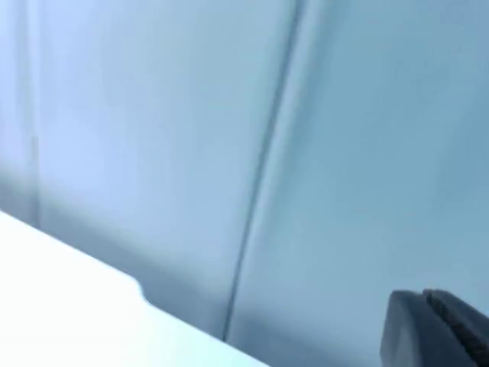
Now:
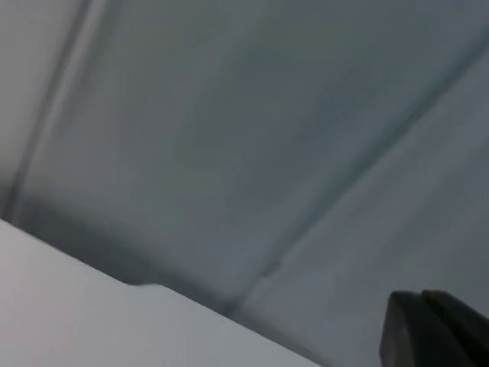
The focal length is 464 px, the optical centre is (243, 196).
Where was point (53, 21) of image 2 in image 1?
[243, 120]
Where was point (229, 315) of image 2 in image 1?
out of view
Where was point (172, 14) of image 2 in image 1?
[376, 82]
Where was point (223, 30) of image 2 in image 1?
[444, 87]
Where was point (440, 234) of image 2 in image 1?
out of view
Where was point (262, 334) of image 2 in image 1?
out of view
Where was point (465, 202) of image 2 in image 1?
out of view
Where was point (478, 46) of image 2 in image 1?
out of view
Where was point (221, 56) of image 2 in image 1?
[444, 116]
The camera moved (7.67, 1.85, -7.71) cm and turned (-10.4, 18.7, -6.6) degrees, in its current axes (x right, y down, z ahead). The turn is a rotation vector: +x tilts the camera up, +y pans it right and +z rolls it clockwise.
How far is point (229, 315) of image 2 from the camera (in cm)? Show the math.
In image 1: out of view, so can't triangulate
Depth ≈ 76.9 cm
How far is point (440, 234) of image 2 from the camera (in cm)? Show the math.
In image 1: out of view, so can't triangulate
Depth ≈ 57.9 cm
